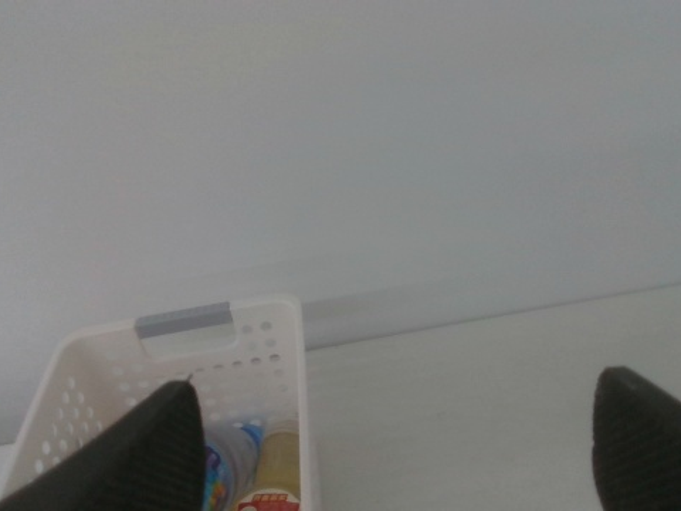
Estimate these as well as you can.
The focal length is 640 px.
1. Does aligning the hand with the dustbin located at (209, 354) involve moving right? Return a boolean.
false
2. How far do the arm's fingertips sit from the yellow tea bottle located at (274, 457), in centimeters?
42.5
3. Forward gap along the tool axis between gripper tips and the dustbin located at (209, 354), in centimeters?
35.5
